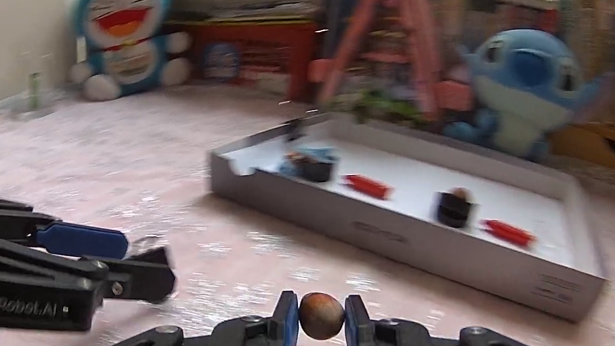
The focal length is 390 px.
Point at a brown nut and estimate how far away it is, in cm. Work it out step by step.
Pixel: (322, 316)
Edges: (321, 292), (321, 340)
Span in pixels = 340 − 292 = 48 px
True span ≈ 1.6 cm
Distance = focal length × true span / span in pixels = 390 × 1.6 / 48 = 13.0 cm
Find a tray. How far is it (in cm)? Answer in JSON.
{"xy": [409, 251], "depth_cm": 24.5}
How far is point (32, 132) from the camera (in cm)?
41.6
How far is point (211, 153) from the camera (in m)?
0.298
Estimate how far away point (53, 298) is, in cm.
10.9
